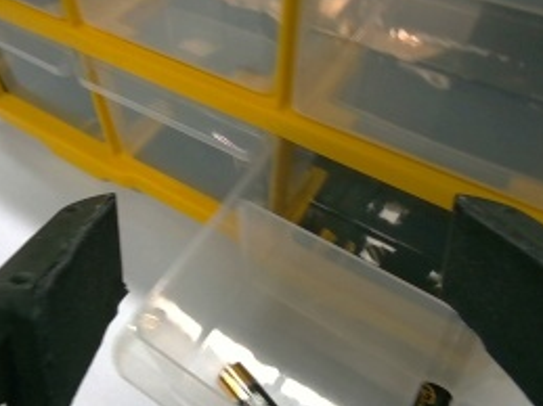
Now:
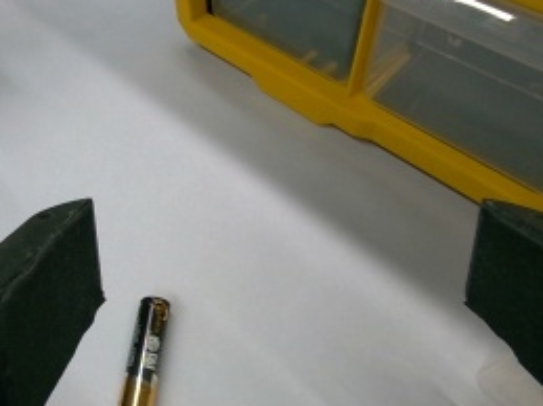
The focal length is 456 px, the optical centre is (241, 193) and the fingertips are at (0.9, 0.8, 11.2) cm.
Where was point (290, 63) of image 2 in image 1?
[70, 130]
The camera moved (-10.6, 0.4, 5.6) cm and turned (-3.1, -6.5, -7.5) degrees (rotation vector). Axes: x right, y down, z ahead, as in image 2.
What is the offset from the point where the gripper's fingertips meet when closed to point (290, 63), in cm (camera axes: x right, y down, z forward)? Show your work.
In image 1: (70, 130)
Lens distortion: small
Without the rotation = (70, 130) rotated by (3.1, 6.5, 7.5) degrees = (136, 89)
Disparity in x = 136 - 290 = -154 px
Pixels from centre = 136 - 241 = -105 px
Depth = (focal length · move right - pixels from centre · move ahead) / disparity = (456 · (-10.6) - (-105) · 5.6) / (-154) = (-4833.6 - (-588)) / (-154) = -4245.6 / (-154) = 27.6 cm
Right of the camera = (x - centre x) · depth / focal length = (290 - 241) · 27.6 / 456 = 3.0 cm
Down from the camera = (y - centre y) · depth / focal length = (63 - 193) · 27.6 / 456 = -7.9 cm
From the fingertips = (right, down, depth) - fingertips = (3.0, -7.9, 27.6) - (0.9, 0.8, 11.2) = (2.1, -8.7, 16.4) cm
Would the fingertips close on that exact spot? no
